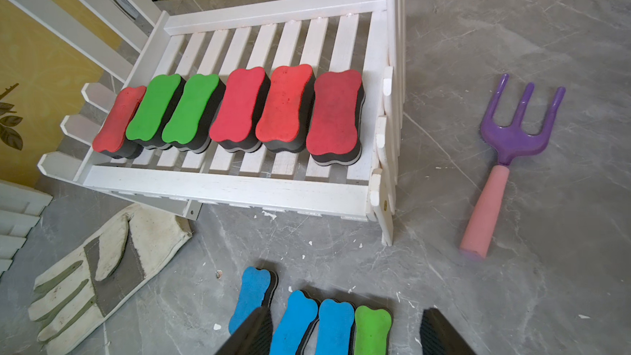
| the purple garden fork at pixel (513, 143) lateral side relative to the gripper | right |
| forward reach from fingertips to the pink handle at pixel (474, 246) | 5.3 in |
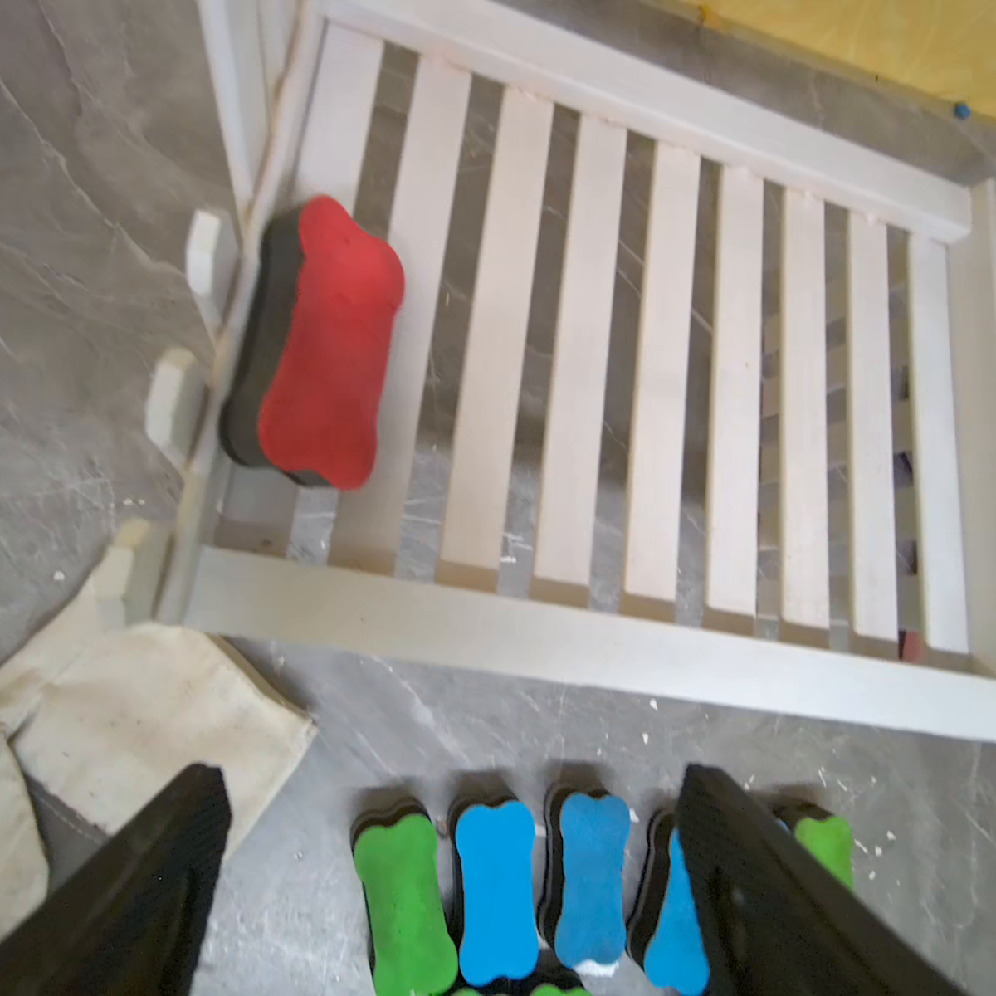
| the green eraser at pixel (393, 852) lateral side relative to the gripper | left |
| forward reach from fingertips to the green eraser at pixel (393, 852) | 3.6 in |
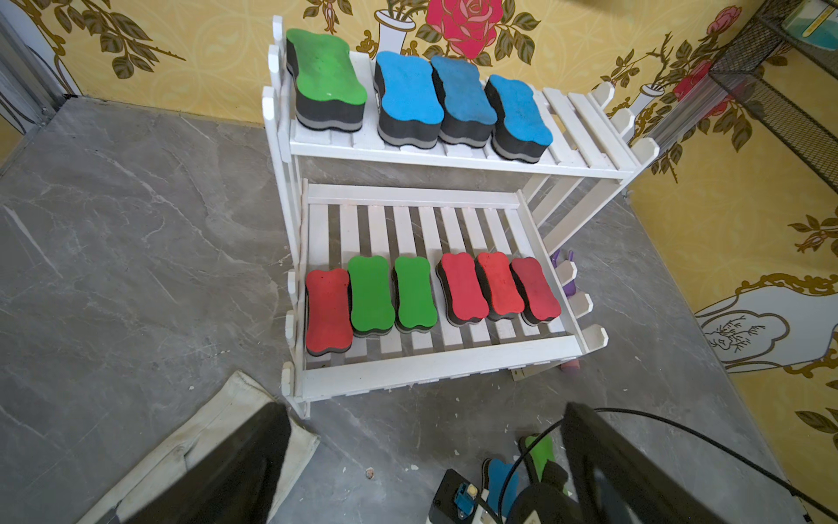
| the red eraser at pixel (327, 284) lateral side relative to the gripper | left |
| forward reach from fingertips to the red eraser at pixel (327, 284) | 6.3 in |
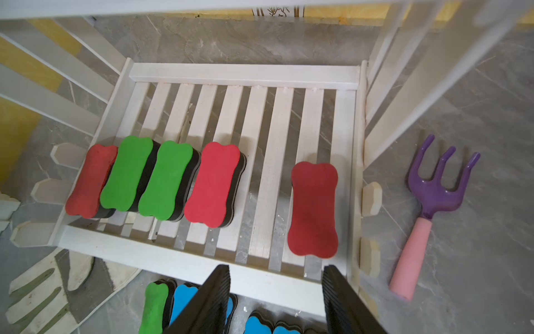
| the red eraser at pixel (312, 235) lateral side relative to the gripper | right |
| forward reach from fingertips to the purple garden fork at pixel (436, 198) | 6.3 in |
